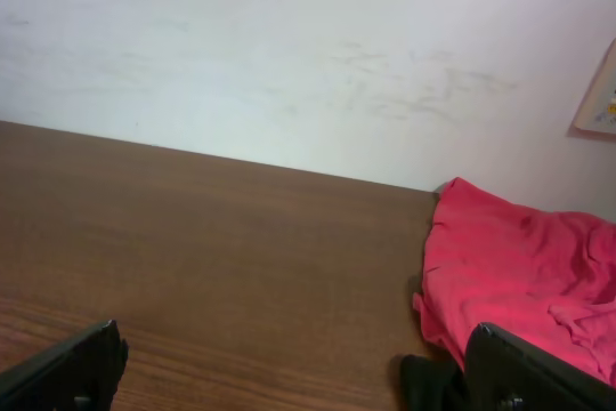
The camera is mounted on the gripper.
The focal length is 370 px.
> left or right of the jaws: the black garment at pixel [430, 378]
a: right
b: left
a
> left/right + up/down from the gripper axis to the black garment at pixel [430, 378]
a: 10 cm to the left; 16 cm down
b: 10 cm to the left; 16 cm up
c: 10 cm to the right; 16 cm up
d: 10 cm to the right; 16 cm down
d
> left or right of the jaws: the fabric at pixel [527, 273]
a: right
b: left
a
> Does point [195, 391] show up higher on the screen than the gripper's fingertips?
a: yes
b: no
b
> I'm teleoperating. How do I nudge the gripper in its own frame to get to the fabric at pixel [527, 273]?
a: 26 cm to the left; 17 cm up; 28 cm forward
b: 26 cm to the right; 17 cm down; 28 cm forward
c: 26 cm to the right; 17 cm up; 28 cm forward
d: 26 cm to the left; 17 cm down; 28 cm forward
b
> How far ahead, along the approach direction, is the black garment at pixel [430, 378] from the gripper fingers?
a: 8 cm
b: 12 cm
b
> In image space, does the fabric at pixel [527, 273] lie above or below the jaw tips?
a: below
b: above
b
